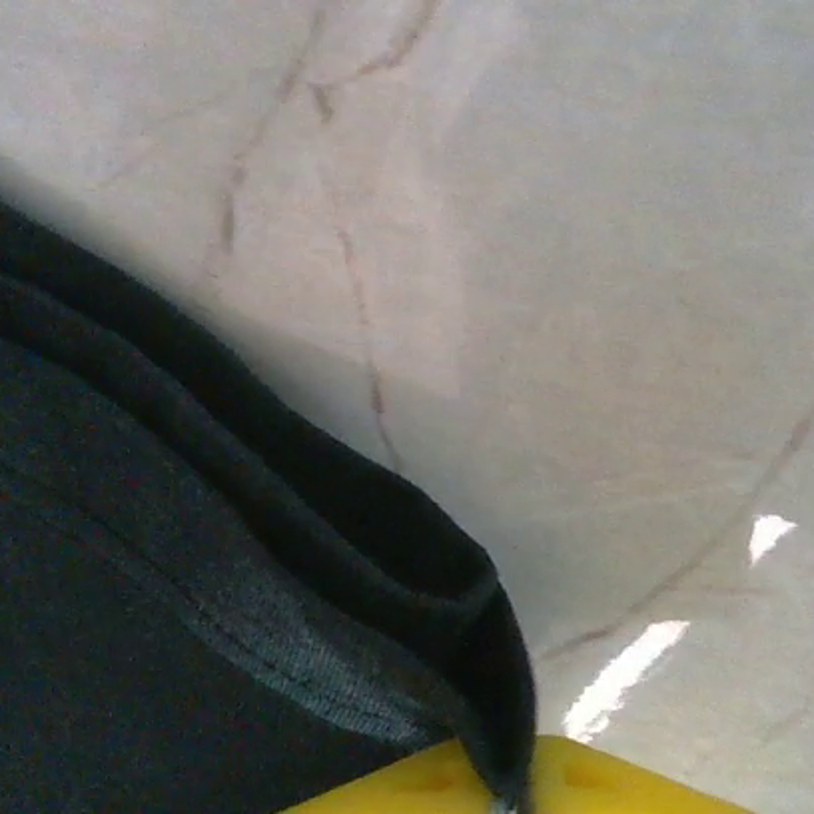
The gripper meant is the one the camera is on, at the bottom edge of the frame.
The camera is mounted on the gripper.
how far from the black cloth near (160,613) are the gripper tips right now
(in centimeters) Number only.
5.1
